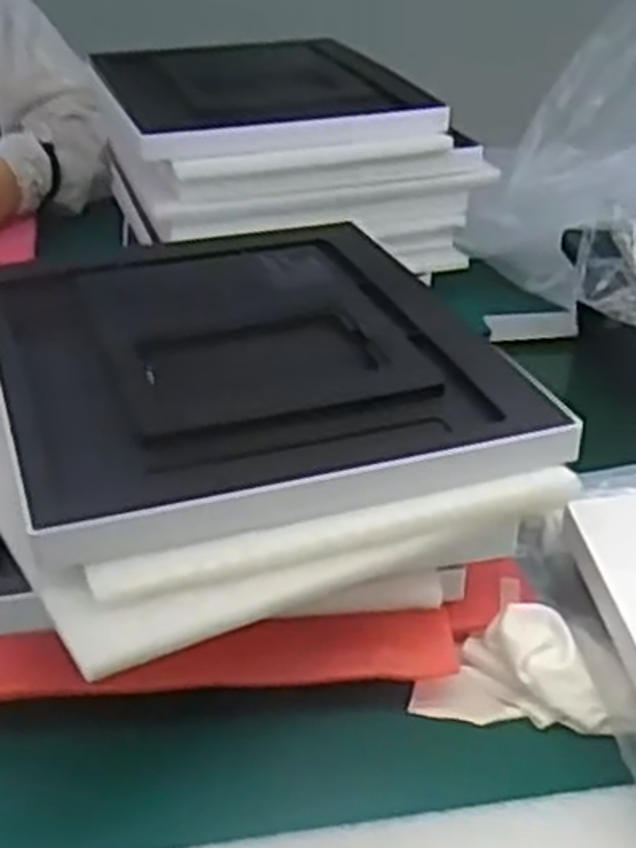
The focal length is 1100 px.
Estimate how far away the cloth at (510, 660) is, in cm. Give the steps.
Endpoints: (408, 705), (609, 722)
True size: about 9.6 cm
Size in the image = sqrt((609 - 408)^2 + (722 - 705)^2) = 202 px
Depth = focal length * true size / size in the image = 1100 * 9.6 / 202 = 52.3 cm
